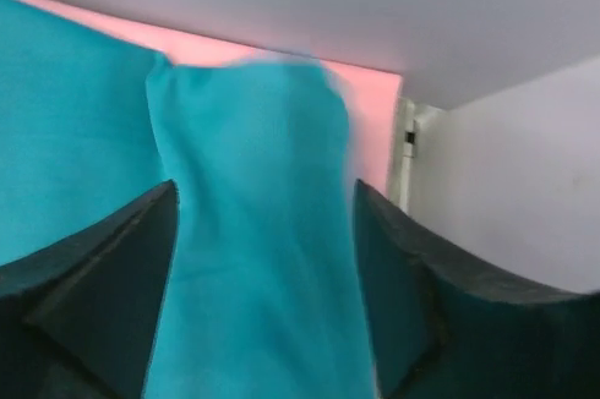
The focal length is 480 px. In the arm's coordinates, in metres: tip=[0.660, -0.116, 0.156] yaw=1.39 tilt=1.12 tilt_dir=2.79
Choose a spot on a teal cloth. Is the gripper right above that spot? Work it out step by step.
Teal cloth: at (27, 124)
Going straight down, the gripper lands at: (205, 211)
Error right in the picture: about -0.086 m
Error up in the picture: about 0.040 m
Picture right, in the arm's axes = (cos(yaw), sin(yaw)) = (cos(1.39), sin(1.39)) = (0.180, 0.984)
Picture up, in the arm's axes = (-sin(yaw), cos(yaw)) = (-0.984, 0.180)
Move = error right * picture right + error up * picture up = -0.086 * (0.180, 0.984) + 0.040 * (-0.984, 0.180) = (-0.055, -0.077) m
Goal = tip + move = (0.660, -0.116) + (-0.055, -0.077) = (0.605, -0.193) m
Length of the move = sqrt((-0.055)^2 + (-0.077)^2) = 0.095 m
Lined up (within 0.02 m)? 0.095 >= 0.02, so no
